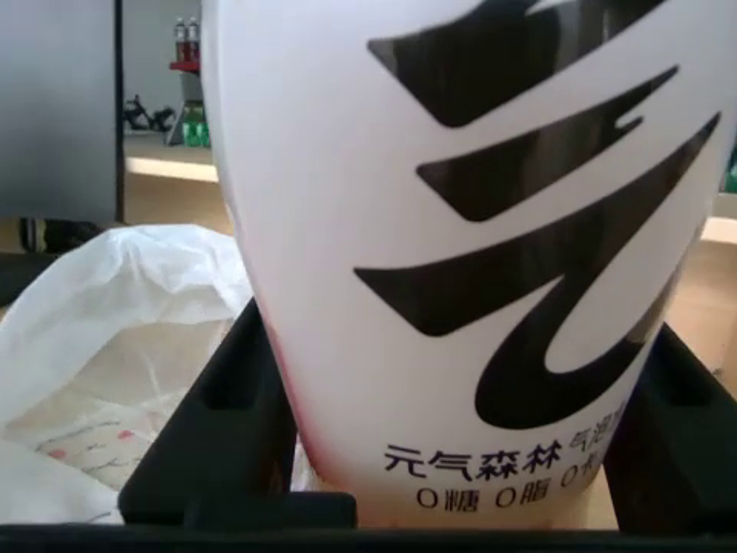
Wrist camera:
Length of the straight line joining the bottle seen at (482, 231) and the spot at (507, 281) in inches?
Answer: 0.3
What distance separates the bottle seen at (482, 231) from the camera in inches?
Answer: 2.0
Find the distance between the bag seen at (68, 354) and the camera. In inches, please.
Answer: 17.5
